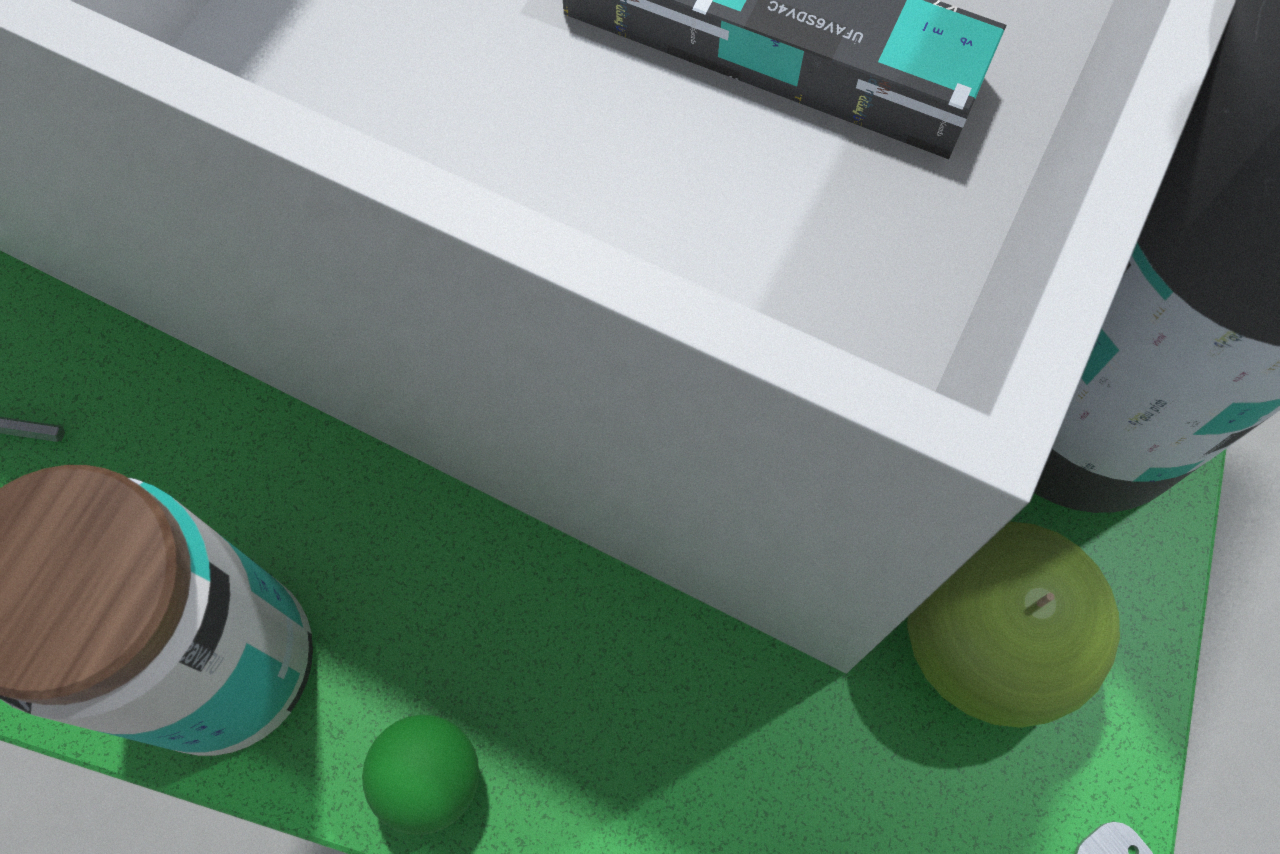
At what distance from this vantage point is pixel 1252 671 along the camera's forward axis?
1147mm

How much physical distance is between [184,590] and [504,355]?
11.0 cm

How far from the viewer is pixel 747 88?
52.6 cm

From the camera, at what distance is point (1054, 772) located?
1.397 ft

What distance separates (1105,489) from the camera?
1.426ft

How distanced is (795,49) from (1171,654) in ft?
0.929

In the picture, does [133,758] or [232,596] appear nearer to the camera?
[232,596]

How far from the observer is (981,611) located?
385mm

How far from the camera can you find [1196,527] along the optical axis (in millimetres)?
458

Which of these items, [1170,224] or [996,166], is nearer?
[1170,224]

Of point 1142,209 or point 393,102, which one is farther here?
point 393,102

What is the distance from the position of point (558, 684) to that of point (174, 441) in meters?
0.184

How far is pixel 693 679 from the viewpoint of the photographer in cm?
43.8

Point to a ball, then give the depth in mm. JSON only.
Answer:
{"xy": [420, 774], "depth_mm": 388}

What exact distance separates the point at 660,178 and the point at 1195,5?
0.869 feet

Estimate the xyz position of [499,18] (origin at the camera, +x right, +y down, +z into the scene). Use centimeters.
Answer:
(-6.5, -18.8, 54.0)

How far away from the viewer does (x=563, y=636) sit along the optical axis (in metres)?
0.443

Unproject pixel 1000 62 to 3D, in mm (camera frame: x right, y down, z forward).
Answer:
(163, -165, 531)
